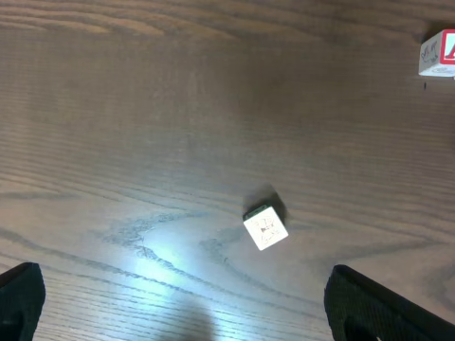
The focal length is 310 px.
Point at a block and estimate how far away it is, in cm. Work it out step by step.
Position in the image: (449, 52)
Opposite edges: (450, 29), (450, 76)
Apparent size = 76 - 29 = 47 px
Real size ≈ 4.0 cm
Distance from the camera = focal length · real size / apparent size = 310 · 4.0 / 47 = 26.4 cm
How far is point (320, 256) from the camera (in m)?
0.302
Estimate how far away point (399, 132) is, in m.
0.290
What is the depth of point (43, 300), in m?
0.098
